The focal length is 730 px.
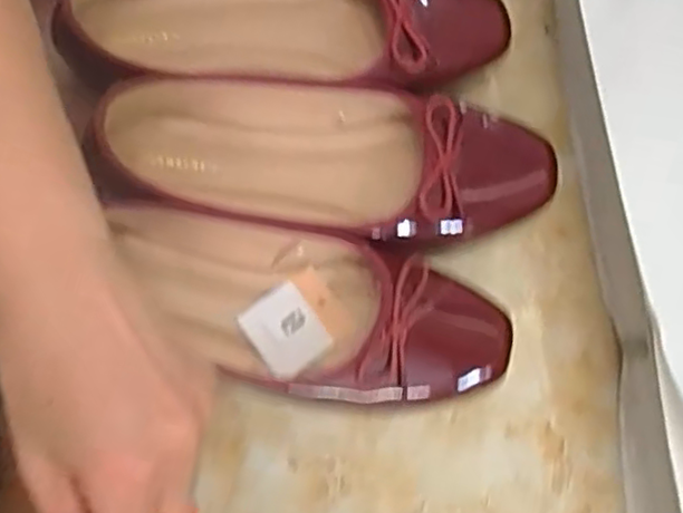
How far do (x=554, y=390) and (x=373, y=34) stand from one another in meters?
0.238

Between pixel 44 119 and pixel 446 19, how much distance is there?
25.1 centimetres

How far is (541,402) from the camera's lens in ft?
1.364

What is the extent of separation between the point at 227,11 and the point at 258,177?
0.338 ft

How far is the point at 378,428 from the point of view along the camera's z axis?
1.331 ft

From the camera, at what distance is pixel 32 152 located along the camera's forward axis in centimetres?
28.7

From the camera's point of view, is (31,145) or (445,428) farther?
(445,428)

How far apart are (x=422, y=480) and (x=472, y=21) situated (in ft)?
0.885

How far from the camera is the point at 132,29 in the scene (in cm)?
43.2

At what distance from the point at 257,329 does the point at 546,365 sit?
0.547ft

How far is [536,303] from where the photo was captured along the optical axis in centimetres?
42.4

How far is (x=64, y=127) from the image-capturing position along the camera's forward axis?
310 millimetres

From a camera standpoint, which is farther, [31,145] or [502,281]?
[502,281]

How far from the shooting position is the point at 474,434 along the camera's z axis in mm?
409

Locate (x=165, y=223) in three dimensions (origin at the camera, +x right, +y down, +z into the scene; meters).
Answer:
(-0.095, -0.018, 0.396)

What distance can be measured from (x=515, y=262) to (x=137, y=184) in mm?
213

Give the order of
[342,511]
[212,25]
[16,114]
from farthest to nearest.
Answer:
[212,25], [342,511], [16,114]

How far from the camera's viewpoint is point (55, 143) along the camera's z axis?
30.0 centimetres

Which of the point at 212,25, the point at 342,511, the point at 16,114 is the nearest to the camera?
the point at 16,114

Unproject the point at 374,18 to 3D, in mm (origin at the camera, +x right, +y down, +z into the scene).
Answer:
(20, -145, 443)

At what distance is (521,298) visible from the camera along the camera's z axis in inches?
16.63

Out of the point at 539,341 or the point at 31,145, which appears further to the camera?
the point at 539,341

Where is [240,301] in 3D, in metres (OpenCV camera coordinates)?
(-0.055, 0.025, 0.401)
